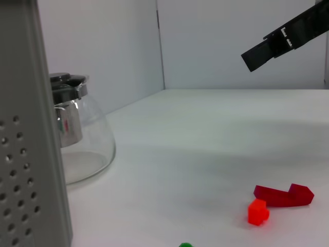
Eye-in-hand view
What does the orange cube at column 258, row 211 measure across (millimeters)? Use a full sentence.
From the image, the width of the orange cube at column 258, row 211 is estimated at 18 millimeters.
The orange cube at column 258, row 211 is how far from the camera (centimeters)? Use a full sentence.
In camera coordinates, the orange cube at column 258, row 211 has a depth of 25.8 centimeters.
